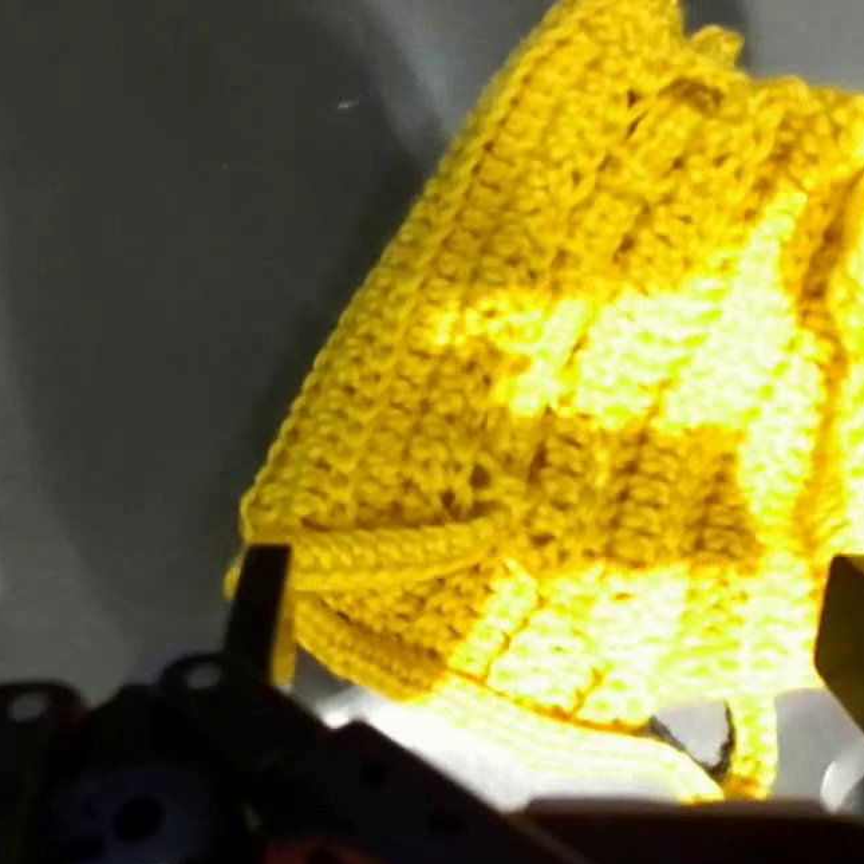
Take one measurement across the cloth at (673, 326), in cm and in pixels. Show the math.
Actual span ~ 17.3 cm
Endpoints: (460, 729), (803, 83)
Span in pixels = sqrt((803 - 460)**2 + (729 - 83)**2) = 731 px
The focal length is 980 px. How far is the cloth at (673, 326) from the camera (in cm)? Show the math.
Depth = focal length * actual span / span in pixels = 980 * 17.3 / 731 = 23.2 cm
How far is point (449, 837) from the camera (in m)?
0.083
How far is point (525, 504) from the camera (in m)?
0.228
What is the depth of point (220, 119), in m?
0.277
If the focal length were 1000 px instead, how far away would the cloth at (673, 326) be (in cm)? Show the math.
Depth = focal length * actual span / span in pixels = 1000 * 17.3 / 731 = 23.7 cm
